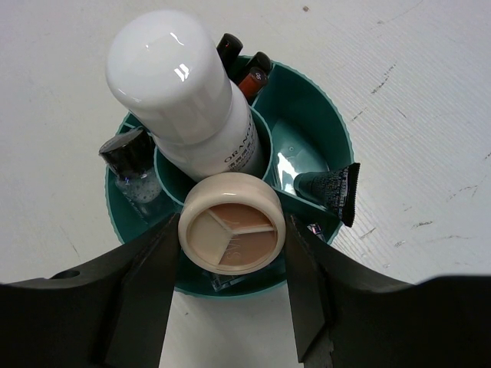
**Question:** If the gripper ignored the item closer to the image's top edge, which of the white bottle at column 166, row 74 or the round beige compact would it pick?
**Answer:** the round beige compact

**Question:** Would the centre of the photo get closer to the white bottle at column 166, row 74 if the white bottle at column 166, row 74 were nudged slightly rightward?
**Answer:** yes

